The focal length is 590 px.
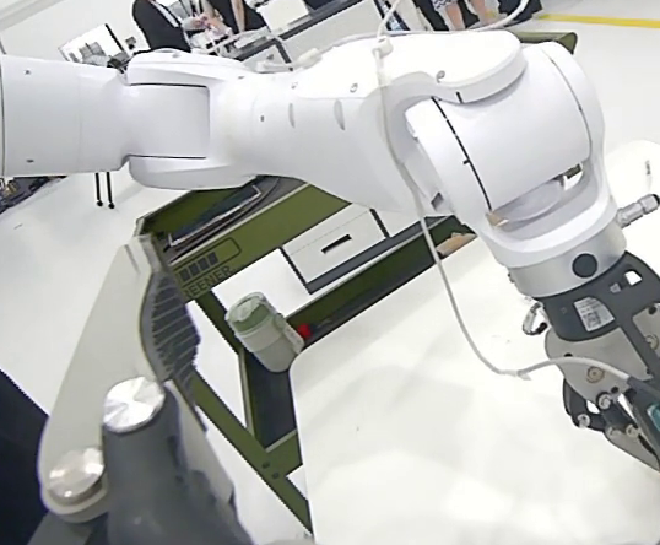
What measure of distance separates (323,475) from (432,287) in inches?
10.74

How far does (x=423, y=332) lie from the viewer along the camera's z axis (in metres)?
0.73

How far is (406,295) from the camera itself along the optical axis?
0.82m

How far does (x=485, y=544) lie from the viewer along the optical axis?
1.552 feet

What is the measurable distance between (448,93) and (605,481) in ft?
1.09

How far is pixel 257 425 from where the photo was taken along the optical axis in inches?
40.52

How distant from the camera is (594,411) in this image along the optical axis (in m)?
0.36

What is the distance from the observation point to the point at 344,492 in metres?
0.61

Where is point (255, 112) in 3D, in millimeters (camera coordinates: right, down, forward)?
(-54, -110, 425)

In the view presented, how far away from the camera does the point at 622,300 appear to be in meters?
0.29

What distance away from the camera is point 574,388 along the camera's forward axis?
0.35m

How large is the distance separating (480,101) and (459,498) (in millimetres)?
364

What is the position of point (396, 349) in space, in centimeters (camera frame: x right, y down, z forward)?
(7.6, 9.4, 73.9)

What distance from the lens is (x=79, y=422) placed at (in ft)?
0.33

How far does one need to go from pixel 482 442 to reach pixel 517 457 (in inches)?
1.69

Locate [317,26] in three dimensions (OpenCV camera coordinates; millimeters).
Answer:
(-59, -731, 1765)
